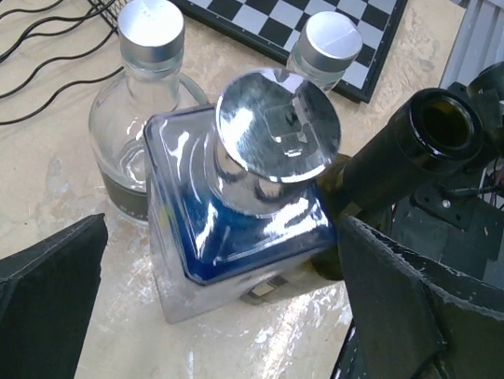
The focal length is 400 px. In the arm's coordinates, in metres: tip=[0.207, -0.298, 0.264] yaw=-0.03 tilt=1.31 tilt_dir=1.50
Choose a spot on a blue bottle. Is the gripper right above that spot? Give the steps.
Blue bottle: at (240, 152)
Spot straight below the gripper: (221, 224)
Offset right in the image ≈ -0.003 m
Offset up in the image ≈ 0.000 m
Image right, in the arm's axes = (cos(yaw), sin(yaw)) = (cos(-0.03), sin(-0.03)) = (1.000, -0.030)
Image up, in the arm's axes = (-sin(yaw), cos(yaw)) = (0.030, 1.000)
Move = offset right × image right + offset up × image up = -0.003 × (1.000, -0.030) + 0.000 × (0.030, 1.000) = (-0.003, 0.000) m
Target = tip + move = (0.207, -0.298) + (-0.003, 0.000) = (0.204, -0.298) m
Length of the move = √((-0.003)² + 0.000²) = 0.003 m
Lined up (within 0.02 m)? 0.003 < 0.02, so yes
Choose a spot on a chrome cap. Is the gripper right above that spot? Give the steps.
Chrome cap: at (150, 17)
Spot straight below the gripper: (221, 224)
Offset right in the image ≈ -0.037 m
Offset up in the image ≈ 0.107 m
Image right, in the arm's axes = (cos(yaw), sin(yaw)) = (cos(-0.03), sin(-0.03)) = (1.000, -0.030)
Image up, in the arm's axes = (-sin(yaw), cos(yaw)) = (0.030, 1.000)
Move = offset right × image right + offset up × image up = -0.037 × (1.000, -0.030) + 0.107 × (0.030, 1.000) = (-0.034, 0.108) m
Target = tip + move = (0.207, -0.298) + (-0.034, 0.108) = (0.173, -0.190) m
Length of the move = √((-0.034)² + 0.108²) = 0.113 m
Lined up (within 0.02 m)? 0.113 ≥ 0.02, so no
